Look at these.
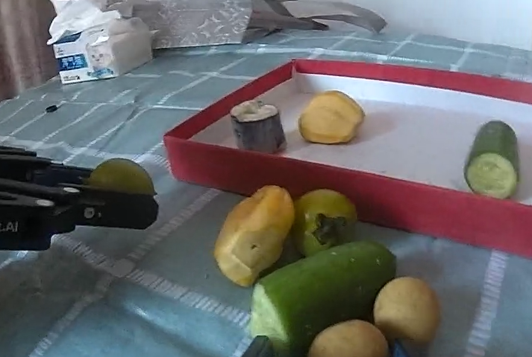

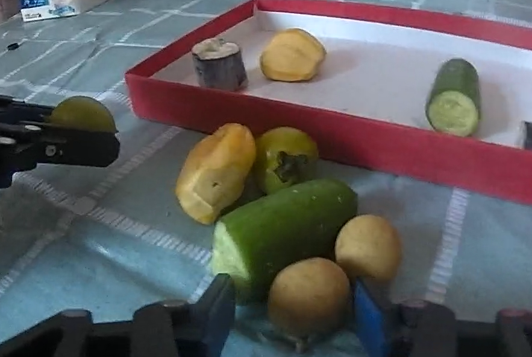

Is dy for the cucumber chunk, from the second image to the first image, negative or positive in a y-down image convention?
Positive
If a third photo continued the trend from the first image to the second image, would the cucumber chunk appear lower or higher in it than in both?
Higher
